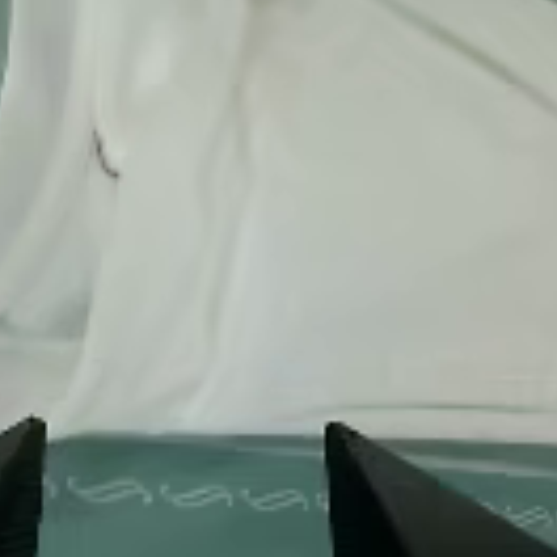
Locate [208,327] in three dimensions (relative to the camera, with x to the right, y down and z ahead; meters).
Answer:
(-0.024, 0.017, 0.344)

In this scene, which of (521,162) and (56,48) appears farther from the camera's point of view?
(521,162)

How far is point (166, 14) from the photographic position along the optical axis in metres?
0.311

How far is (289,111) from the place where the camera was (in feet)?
1.130

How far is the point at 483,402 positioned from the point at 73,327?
0.187m

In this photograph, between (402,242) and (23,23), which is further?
(402,242)

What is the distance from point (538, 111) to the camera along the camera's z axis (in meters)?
0.406

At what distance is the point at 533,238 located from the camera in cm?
42.0

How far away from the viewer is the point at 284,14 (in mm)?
336

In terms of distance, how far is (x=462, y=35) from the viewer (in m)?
0.376

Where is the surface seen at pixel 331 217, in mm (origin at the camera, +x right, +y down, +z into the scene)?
(19, -22, 363)

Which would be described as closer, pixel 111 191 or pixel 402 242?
pixel 111 191

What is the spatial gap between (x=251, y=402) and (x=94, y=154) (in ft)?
0.356

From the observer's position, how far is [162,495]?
348 mm

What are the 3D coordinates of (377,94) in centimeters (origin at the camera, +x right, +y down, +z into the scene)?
(3.5, -6.5, 36.3)

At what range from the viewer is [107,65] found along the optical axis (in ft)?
0.990

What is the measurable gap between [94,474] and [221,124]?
123 mm

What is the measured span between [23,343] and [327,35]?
0.474 feet

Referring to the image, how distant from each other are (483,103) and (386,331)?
93 millimetres

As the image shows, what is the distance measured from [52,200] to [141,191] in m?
0.030

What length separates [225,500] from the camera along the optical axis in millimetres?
363
